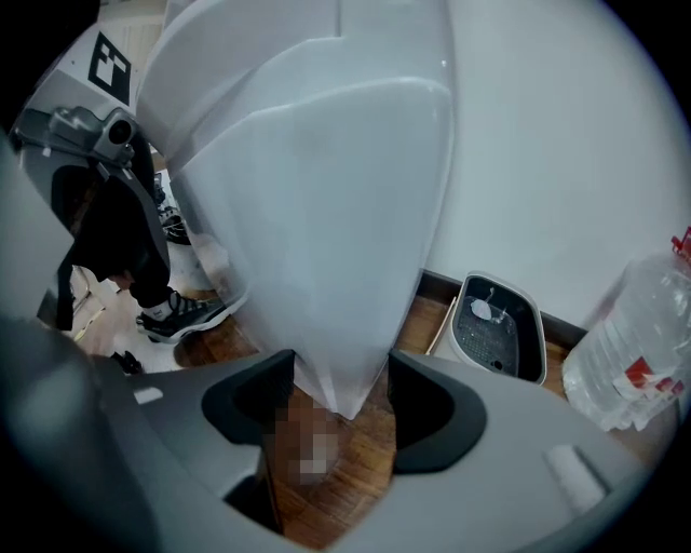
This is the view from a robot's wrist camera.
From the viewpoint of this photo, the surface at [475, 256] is fourteen inches away.
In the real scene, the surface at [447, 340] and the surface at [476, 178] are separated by thirteen inches, point to point.
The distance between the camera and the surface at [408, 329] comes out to fifteen inches.
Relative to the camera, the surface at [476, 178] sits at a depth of eleven inches.
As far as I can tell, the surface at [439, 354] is eight inches from the camera.
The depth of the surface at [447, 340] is eight inches.
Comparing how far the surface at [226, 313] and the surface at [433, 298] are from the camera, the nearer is the surface at [226, 313].
